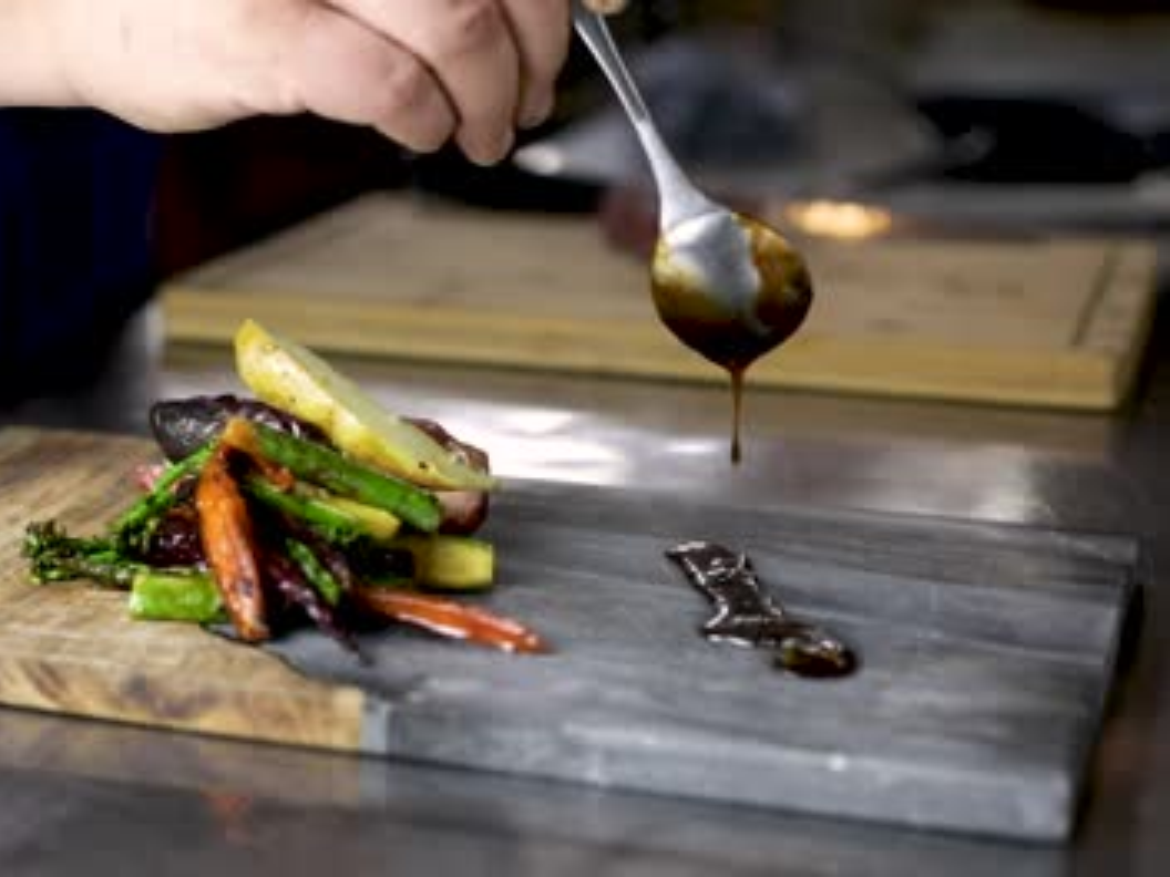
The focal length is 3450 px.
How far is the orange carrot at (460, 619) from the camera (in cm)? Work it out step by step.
Edge pixels: (354, 592), (544, 645)
Actual size ≈ 5.6 cm
Apparent size = √((544 − 354)² + (645 − 592)²) = 197 px
Depth = focal length × actual size / apparent size = 3450 × 5.6 / 197 = 98.1 cm
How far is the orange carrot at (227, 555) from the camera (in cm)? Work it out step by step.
Edge pixels: (218, 446), (253, 642)
Actual size ≈ 5.7 cm
Apparent size = √((253 − 218)² + (642 − 446)²) = 199 px
Depth = focal length × actual size / apparent size = 3450 × 5.7 / 199 = 98.8 cm
